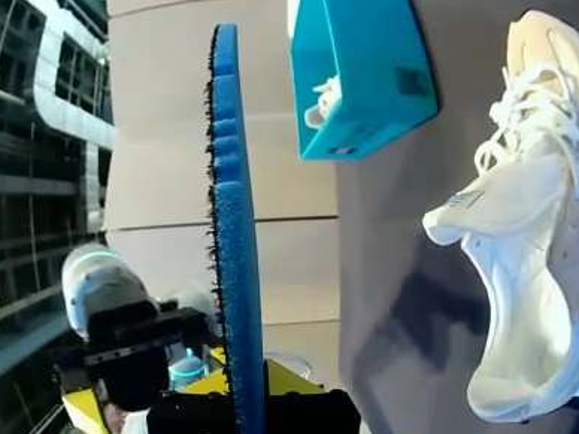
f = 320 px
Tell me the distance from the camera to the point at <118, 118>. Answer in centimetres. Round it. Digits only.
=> 172
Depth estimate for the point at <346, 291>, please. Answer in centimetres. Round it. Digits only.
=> 88
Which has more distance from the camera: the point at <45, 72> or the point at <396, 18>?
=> point at <45, 72>
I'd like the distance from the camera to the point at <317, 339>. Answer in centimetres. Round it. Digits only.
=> 201
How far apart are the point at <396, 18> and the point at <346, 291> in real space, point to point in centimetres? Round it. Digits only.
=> 71
